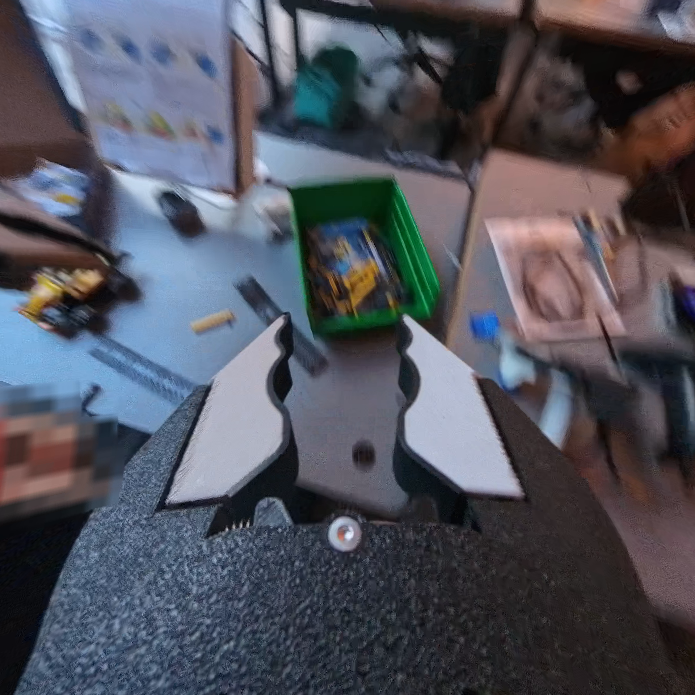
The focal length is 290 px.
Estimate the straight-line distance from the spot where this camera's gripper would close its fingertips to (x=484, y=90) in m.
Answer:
2.09

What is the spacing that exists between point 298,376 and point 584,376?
0.38m

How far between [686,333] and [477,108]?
7.664 ft

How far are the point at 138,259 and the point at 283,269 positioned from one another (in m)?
0.29

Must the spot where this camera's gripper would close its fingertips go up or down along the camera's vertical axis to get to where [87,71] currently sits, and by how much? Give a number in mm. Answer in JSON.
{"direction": "up", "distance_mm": 466}

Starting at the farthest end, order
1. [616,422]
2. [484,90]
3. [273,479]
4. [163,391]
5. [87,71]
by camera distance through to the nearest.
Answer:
1. [484,90]
2. [87,71]
3. [163,391]
4. [616,422]
5. [273,479]

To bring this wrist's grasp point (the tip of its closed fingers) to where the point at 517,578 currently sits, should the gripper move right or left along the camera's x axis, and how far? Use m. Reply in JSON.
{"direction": "right", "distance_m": 0.027}

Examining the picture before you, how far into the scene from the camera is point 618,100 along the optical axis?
1.56 meters

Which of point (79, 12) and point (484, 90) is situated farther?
point (484, 90)

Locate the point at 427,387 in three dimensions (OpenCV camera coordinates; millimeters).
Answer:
(25, 12, 91)

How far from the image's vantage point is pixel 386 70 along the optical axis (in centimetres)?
224.6

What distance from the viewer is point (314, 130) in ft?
6.28

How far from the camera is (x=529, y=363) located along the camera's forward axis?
1.211ft

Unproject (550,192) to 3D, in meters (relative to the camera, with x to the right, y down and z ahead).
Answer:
(0.412, -0.316, 0.593)

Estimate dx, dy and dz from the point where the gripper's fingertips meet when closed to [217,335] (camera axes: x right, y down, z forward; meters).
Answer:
(-0.229, -0.008, 0.361)

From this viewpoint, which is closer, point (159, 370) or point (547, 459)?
point (547, 459)

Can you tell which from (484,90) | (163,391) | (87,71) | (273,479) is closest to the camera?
(273,479)

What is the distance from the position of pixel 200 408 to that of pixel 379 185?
0.60 metres

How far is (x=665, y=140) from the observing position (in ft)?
6.59

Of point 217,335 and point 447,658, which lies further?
point 217,335

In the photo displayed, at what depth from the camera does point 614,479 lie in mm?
357

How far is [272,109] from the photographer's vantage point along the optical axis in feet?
6.51

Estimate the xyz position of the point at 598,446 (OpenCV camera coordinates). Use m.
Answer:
(0.321, 0.127, 0.373)

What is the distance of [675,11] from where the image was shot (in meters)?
1.12

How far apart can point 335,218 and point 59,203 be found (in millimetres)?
589

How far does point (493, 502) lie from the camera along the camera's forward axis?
61mm

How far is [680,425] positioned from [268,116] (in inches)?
97.77
